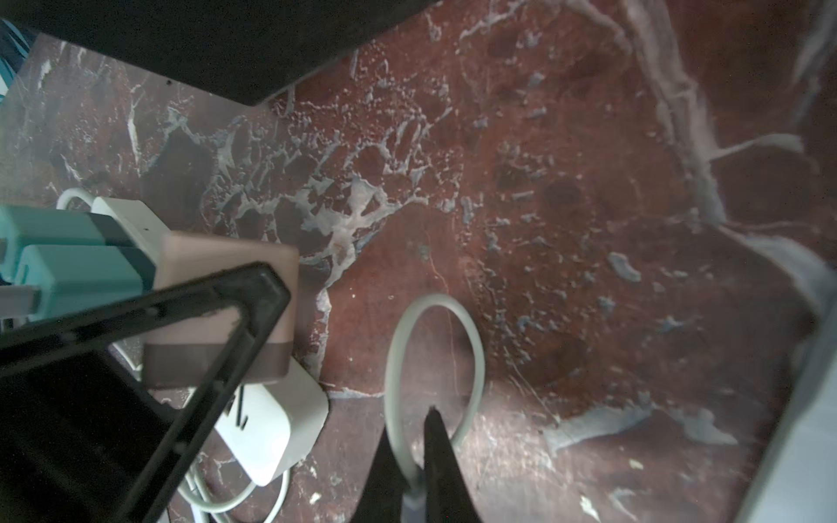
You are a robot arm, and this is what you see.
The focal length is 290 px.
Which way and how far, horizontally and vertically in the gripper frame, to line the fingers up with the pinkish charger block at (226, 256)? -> Left 59 millimeters / up 46 millimeters
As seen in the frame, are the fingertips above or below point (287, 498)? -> Above
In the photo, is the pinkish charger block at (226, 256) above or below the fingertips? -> Above
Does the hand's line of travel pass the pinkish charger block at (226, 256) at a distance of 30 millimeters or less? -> Nope
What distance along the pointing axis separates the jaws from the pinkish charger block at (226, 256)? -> ~21 millimeters
